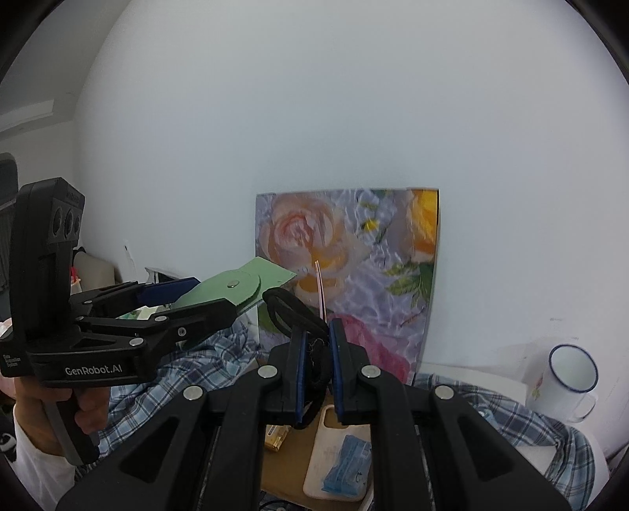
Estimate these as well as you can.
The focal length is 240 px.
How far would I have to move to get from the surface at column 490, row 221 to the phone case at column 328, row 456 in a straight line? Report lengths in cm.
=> 36.3 cm
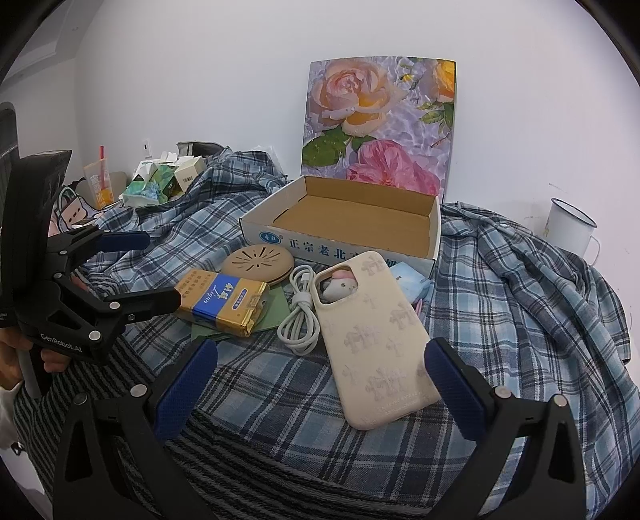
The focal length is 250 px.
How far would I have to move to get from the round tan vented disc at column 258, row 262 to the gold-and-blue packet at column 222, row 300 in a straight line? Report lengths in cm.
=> 6.6 cm
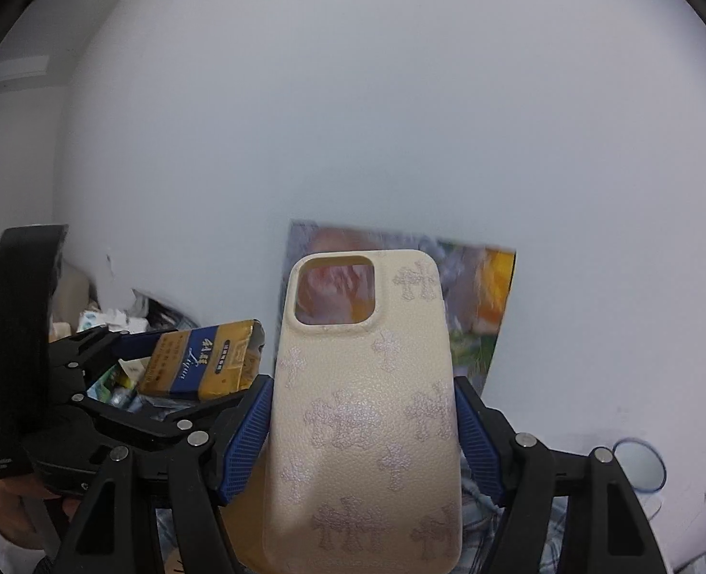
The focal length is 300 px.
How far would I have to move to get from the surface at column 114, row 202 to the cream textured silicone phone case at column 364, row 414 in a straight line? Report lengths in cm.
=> 104.5 cm
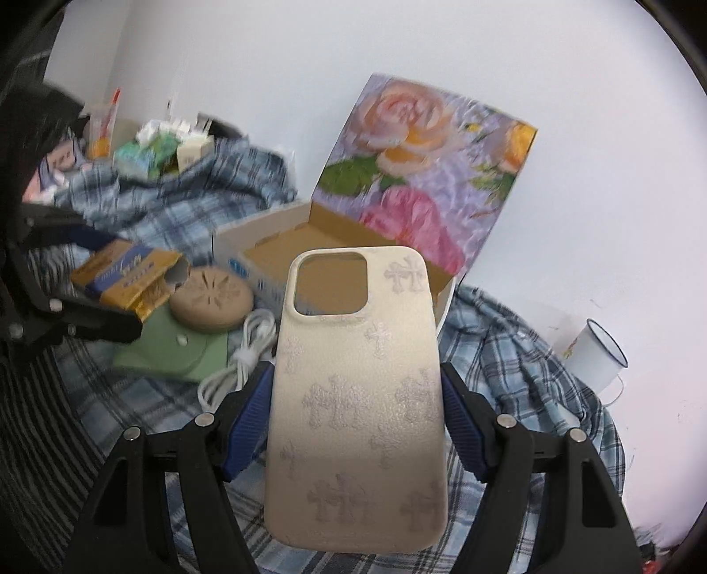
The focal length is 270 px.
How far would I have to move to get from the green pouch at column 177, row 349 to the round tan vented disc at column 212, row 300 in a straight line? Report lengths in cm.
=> 4.9 cm
